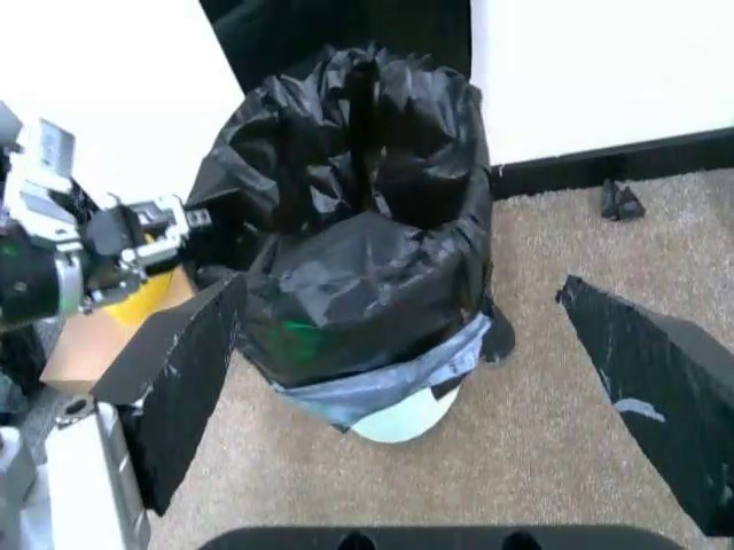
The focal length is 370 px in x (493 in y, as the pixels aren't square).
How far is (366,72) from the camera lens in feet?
1.261

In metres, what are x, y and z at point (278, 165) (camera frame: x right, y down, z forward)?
(-0.089, -0.089, 0.396)

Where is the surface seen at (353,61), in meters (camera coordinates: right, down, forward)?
(-0.008, -0.168, 0.385)

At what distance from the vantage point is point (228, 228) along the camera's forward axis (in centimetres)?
37.2

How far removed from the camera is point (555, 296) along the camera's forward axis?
49.2cm

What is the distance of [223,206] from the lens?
36.2cm

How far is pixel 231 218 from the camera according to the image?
1.218 feet

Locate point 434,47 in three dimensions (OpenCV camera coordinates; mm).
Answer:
(78, -186, 400)

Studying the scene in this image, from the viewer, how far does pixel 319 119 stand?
394 mm

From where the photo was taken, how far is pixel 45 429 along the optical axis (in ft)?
2.128

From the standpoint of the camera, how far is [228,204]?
364 mm

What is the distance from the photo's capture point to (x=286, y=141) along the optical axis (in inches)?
15.59

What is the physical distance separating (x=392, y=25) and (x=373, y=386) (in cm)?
29.9
